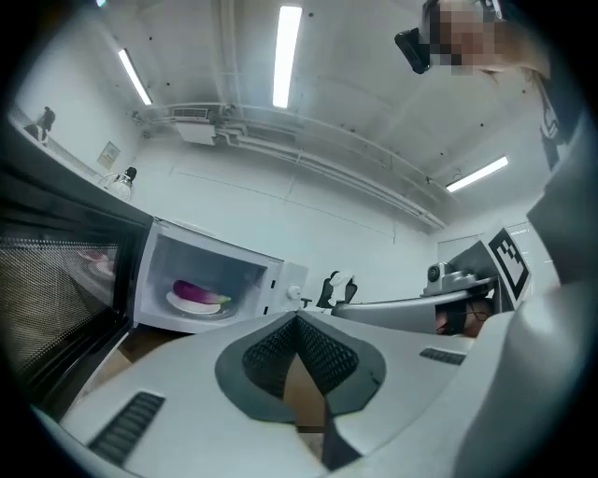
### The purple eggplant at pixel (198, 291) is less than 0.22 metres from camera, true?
no

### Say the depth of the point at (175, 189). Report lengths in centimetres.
roughly 214.9 centimetres

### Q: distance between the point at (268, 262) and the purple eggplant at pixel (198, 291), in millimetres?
roughly 218 millimetres

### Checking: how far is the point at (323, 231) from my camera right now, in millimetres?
roughly 2503 millimetres

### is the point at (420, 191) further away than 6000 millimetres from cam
no

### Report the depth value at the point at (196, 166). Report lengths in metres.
roughly 2.312 metres

